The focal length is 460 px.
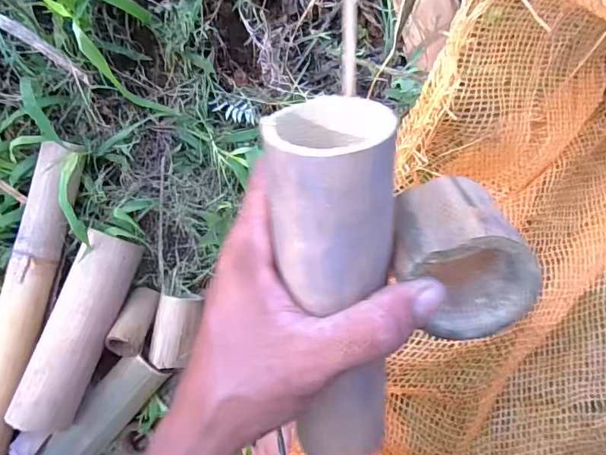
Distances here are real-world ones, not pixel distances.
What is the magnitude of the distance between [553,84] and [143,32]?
44.2cm

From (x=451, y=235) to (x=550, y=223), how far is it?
0.327m

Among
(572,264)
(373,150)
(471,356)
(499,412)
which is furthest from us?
(499,412)

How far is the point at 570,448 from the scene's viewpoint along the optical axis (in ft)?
1.551

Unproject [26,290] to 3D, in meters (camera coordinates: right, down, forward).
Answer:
(-0.293, 0.064, 0.498)

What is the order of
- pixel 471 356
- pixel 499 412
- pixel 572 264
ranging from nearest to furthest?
pixel 471 356
pixel 572 264
pixel 499 412

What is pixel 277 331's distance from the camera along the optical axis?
8.15 inches

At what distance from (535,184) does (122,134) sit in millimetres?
442

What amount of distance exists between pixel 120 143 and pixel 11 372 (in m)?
0.267

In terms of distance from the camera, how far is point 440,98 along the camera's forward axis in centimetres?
37.8

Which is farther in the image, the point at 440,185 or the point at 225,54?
the point at 225,54

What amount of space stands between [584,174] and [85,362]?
0.572 m

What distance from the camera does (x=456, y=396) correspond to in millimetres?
444

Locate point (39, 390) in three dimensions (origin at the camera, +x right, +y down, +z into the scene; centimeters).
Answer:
(-26.1, 15.9, 47.5)

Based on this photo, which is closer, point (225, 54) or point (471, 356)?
point (471, 356)

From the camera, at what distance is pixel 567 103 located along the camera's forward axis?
46.5 cm

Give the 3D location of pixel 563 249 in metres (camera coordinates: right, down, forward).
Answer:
(0.267, 0.020, 0.466)

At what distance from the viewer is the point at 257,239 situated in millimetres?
217

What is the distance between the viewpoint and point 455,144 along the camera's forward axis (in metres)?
0.432

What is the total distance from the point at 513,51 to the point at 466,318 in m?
0.309

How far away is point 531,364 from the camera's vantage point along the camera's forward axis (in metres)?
0.510

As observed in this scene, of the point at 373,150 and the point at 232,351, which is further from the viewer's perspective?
the point at 232,351

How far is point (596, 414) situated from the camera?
469 mm
